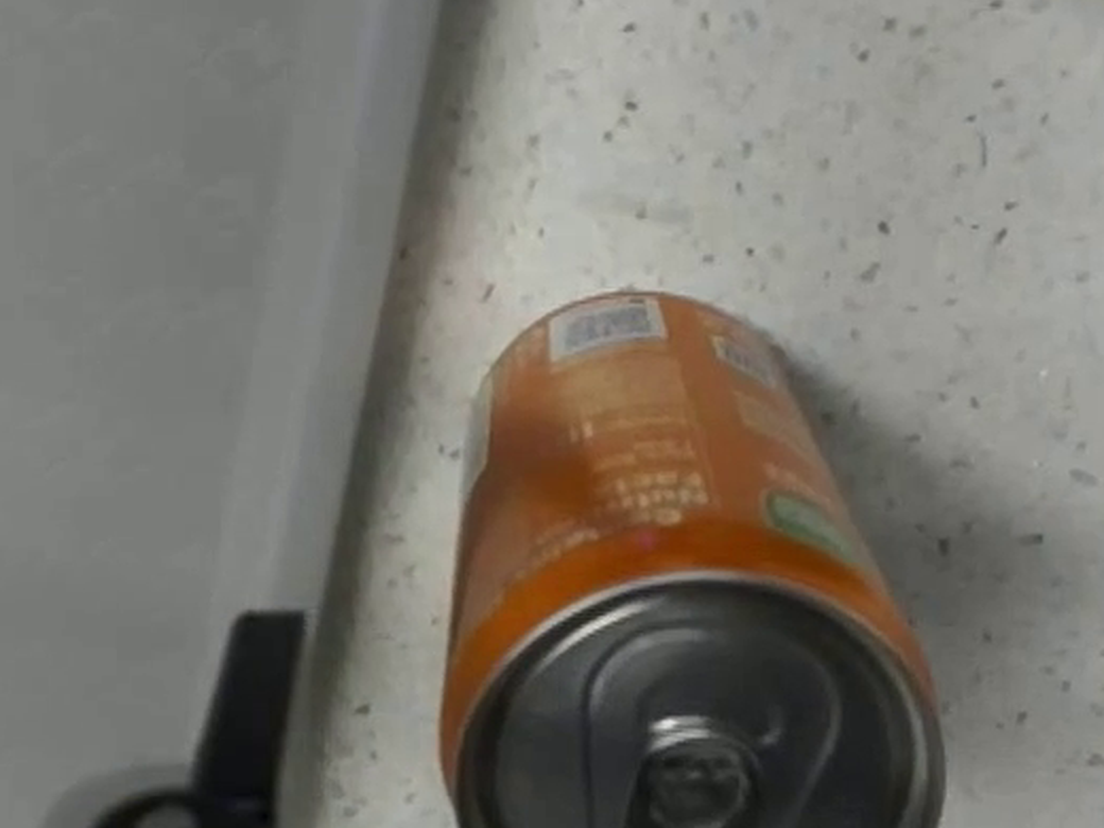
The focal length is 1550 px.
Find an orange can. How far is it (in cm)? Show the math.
Position in the image: (691, 722)
Edges: (443, 749), (864, 547)
Span in the image = sqrt((864 - 443)^2 + (749 - 547)^2) = 467 px
True span: about 5.2 cm
Depth = focal length * true span / span in the image = 1550 * 5.2 / 467 = 17.3 cm
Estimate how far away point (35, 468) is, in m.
0.27
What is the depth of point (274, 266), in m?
0.25
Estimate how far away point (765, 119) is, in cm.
24.3
